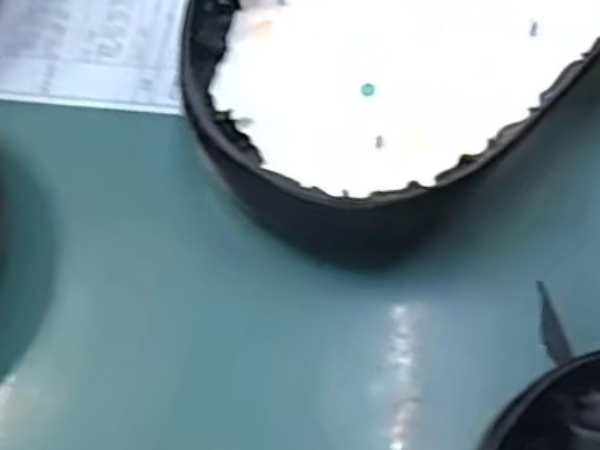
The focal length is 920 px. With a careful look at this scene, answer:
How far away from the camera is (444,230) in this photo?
520mm

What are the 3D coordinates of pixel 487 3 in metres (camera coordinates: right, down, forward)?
(0.120, -0.139, 0.573)

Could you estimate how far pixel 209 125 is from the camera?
0.52 m

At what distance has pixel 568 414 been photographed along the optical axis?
0.41m

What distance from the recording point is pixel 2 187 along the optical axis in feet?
1.90

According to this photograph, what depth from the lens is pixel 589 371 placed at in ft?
1.38

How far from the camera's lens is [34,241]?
1.856 feet

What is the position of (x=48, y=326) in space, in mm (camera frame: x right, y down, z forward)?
(-143, 59, 552)

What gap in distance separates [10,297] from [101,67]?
0.536 feet

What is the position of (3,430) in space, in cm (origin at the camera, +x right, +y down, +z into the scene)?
(-16.0, 11.3, 52.5)

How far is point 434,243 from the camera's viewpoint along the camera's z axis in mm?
523

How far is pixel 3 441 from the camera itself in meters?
0.52

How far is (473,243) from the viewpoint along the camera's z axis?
52.1cm

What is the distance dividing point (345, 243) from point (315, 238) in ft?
0.06
